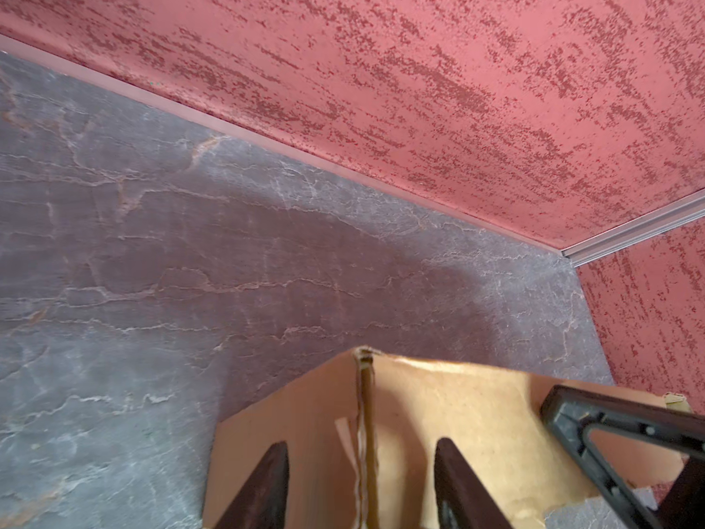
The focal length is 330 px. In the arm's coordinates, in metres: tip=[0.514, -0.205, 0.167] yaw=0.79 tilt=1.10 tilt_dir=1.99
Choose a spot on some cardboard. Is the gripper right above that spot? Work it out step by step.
Cardboard: at (360, 417)
Where the gripper would land: (362, 456)
Gap right in the picture ≈ -0.003 m
Gap up in the picture ≈ 0.009 m
Picture right, in the arm's axes = (cos(yaw), sin(yaw)) = (cos(0.79), sin(0.79)) = (0.704, 0.710)
Picture up, in the arm's axes = (-sin(yaw), cos(yaw)) = (-0.710, 0.704)
Move = gap right × picture right + gap up × picture up = -0.003 × (0.704, 0.710) + 0.009 × (-0.710, 0.704) = (-0.009, 0.004) m
Target = tip + move = (0.514, -0.205) + (-0.009, 0.004) = (0.505, -0.201) m
Length of the move = √((-0.009)² + 0.004²) = 0.010 m
Lined up (within 0.02 m)? 0.010 < 0.02, so yes
